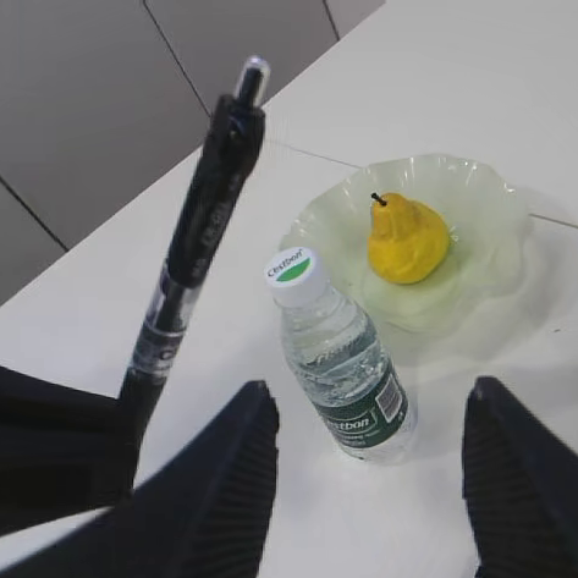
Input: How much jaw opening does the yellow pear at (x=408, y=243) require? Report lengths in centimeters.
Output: Around 7.0 cm across.
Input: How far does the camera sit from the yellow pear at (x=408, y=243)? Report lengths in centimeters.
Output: Depth: 49.9 cm.
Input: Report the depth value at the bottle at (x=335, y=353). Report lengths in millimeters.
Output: The bottle at (x=335, y=353) sits about 346 mm away.
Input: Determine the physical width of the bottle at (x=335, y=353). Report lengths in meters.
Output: 0.054 m, roughly.
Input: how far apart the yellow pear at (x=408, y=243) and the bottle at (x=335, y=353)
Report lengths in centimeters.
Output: ~17.6 cm
